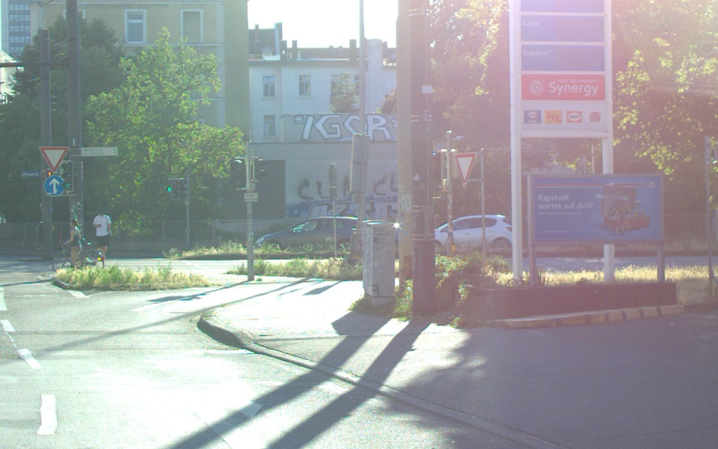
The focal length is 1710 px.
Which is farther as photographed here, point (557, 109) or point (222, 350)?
point (557, 109)

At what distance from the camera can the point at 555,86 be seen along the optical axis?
96.6 feet

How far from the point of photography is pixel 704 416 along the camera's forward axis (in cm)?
1296

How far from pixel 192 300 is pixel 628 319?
14275 mm

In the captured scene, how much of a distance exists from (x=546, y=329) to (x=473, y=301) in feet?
10.9

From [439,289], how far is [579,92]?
6.79 metres

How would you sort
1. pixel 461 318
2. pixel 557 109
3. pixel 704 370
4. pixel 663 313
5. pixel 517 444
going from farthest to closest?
pixel 557 109
pixel 461 318
pixel 663 313
pixel 704 370
pixel 517 444

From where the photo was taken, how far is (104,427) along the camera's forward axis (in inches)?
525

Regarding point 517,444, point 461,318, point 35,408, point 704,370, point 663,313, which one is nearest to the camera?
point 517,444

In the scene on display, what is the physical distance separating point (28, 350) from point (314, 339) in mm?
3696

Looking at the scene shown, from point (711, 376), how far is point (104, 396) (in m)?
5.56

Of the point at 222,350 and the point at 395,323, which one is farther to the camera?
the point at 395,323

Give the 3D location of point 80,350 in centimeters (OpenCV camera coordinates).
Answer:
(-352, 159, 2173)

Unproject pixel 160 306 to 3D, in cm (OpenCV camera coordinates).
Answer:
(-372, 153, 3216)

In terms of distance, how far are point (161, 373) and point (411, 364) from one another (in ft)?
8.91

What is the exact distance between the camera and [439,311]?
24.1 metres

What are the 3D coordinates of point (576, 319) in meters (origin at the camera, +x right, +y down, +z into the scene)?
(2.71, 1.17, 21.26)

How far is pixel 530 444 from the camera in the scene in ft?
40.6

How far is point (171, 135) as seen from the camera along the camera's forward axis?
76002 mm

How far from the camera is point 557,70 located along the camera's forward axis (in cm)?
2943

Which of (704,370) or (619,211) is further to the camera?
(619,211)

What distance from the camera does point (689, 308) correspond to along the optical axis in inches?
887

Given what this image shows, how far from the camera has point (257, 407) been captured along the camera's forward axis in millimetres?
14962
